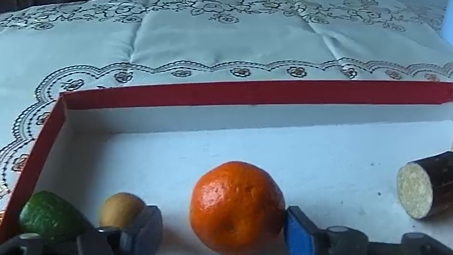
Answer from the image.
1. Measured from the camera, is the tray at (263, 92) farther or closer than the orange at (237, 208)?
Farther
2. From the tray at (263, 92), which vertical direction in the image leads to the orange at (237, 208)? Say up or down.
Down
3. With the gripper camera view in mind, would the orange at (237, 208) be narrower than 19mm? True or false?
False
